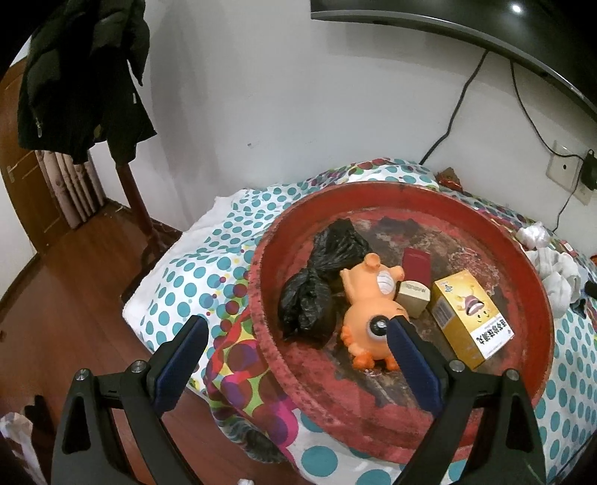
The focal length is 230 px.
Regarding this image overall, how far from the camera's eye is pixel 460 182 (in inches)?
14.93

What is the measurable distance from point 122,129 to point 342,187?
645 millimetres

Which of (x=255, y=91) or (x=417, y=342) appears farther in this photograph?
(x=255, y=91)

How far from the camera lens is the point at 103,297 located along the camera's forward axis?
0.95 metres

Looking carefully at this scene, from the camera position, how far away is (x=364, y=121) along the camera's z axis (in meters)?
0.41

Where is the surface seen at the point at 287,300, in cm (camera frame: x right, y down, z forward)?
(-0.7, 3.5, 16.7)

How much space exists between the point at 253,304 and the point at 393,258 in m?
0.16

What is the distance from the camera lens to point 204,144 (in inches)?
26.07

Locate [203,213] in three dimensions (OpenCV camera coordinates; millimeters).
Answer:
(-402, -172, 912)

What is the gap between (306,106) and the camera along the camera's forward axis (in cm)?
44.7

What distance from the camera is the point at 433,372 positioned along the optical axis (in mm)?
62

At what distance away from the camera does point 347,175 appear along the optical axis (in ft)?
1.27

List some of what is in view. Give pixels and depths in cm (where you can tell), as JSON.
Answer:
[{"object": "wall socket", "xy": [563, 168]}, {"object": "yellow carton", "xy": [470, 317], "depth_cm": 14.5}, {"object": "dark red box", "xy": [416, 265], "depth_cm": 19.1}, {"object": "small tan box", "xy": [412, 299], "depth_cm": 16.9}, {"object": "round red tray", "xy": [410, 194], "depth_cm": 29.7}, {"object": "dark jacket", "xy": [81, 78]}]

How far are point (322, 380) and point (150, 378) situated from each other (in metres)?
0.12

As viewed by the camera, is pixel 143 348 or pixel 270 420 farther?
pixel 143 348

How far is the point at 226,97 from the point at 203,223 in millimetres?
362

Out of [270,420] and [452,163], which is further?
[452,163]

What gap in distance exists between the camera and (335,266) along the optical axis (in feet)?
0.60
